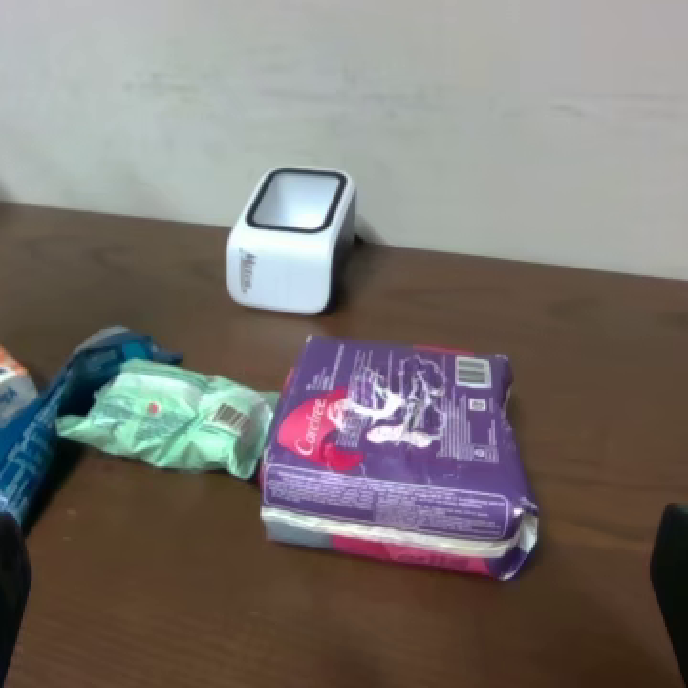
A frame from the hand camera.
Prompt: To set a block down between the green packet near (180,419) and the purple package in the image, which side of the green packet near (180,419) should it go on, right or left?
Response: Right

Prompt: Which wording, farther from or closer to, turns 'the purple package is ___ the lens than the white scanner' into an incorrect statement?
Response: Farther from

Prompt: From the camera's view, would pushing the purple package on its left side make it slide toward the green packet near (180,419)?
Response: No

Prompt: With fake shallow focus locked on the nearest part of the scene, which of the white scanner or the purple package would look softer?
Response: The white scanner

